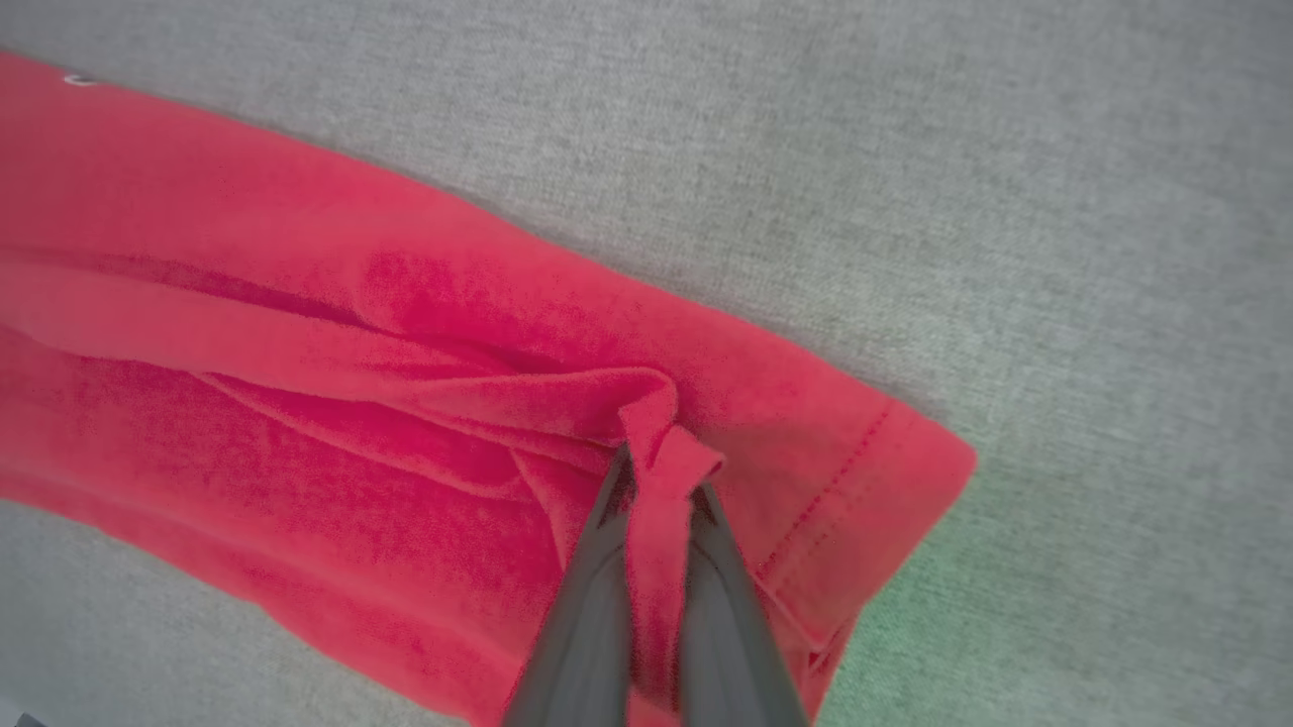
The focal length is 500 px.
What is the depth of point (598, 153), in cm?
11.3
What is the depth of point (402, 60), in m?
0.120
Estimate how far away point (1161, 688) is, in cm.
9.7
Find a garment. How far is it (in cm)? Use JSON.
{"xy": [334, 382], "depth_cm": 10.6}
